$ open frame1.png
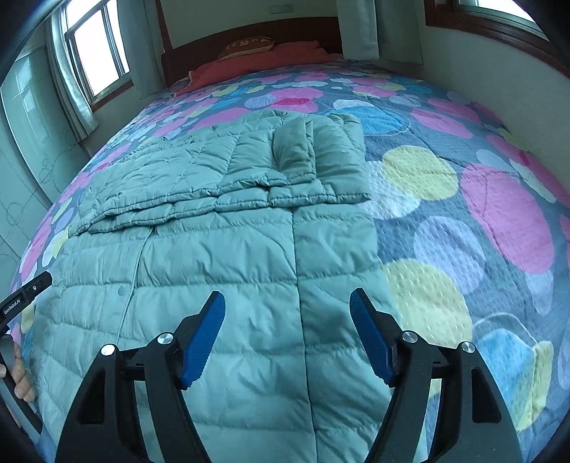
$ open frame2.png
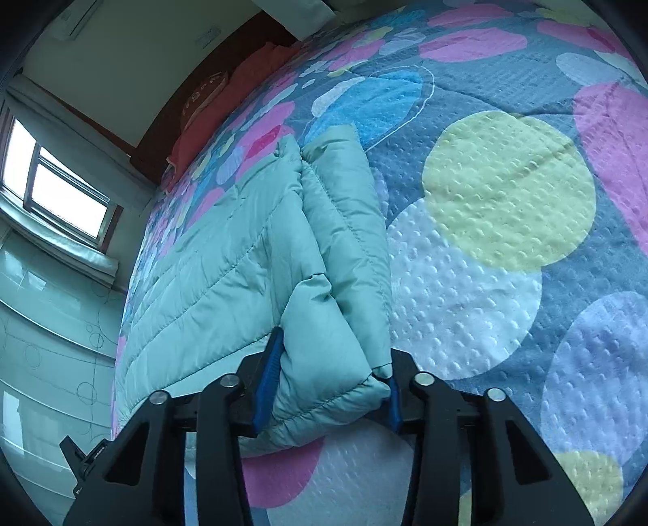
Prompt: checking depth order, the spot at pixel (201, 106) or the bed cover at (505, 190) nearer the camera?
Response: The bed cover at (505, 190) is the nearer one.

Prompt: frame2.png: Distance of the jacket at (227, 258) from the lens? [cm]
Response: 17.9 cm from the camera.

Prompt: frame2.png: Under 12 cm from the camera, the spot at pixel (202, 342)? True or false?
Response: false

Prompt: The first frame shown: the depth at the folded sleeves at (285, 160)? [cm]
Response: About 22.5 cm.

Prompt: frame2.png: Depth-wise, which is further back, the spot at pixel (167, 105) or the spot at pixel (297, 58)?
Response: The spot at pixel (167, 105) sits farther back.

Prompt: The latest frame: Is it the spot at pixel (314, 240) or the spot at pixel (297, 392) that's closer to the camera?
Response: the spot at pixel (297, 392)

